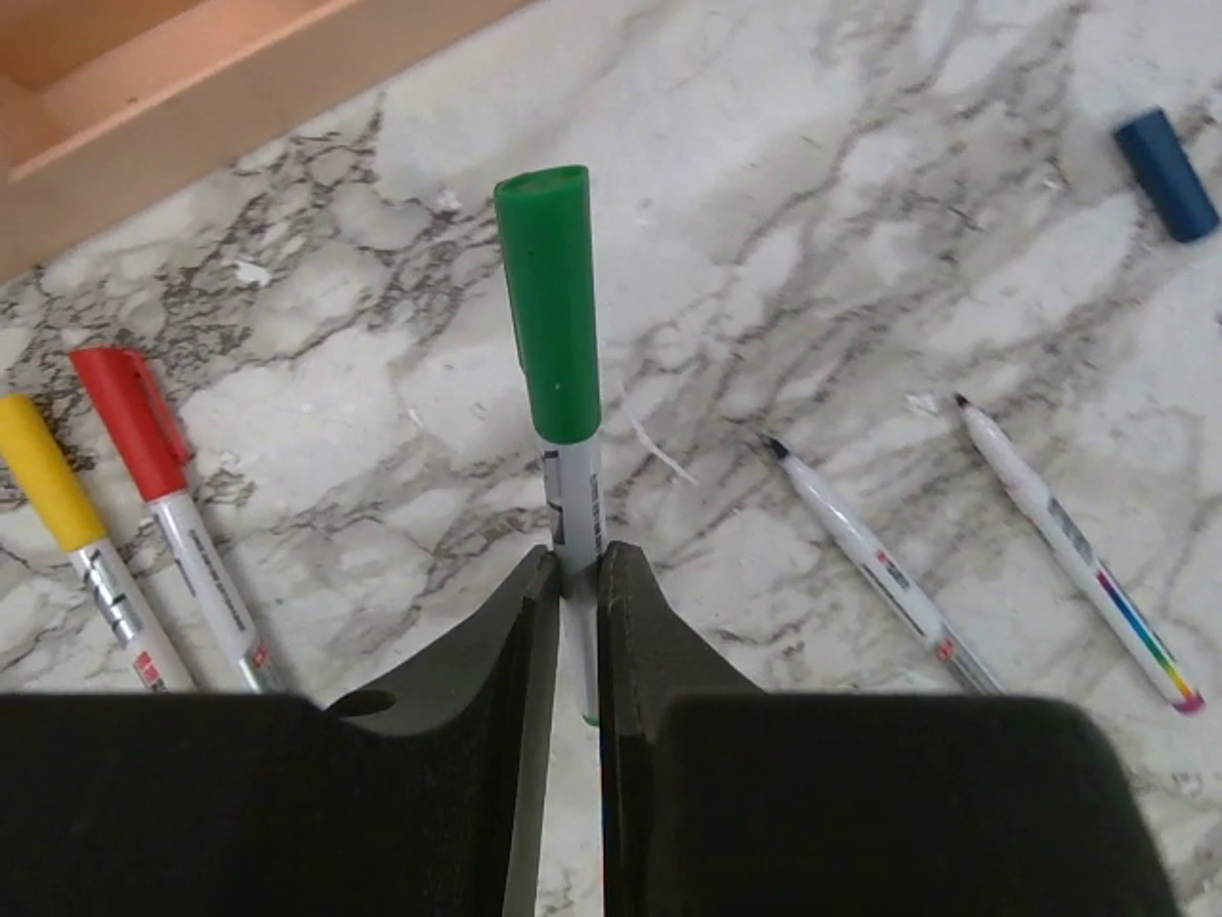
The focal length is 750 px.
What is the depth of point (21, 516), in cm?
20.0
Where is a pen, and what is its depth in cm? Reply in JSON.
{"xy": [1024, 486], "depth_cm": 21.9}
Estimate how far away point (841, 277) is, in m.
0.213
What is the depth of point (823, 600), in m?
0.227
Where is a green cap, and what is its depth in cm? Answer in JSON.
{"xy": [541, 205], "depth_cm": 8.9}
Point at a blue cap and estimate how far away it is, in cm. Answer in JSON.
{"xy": [1148, 142], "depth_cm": 20.7}
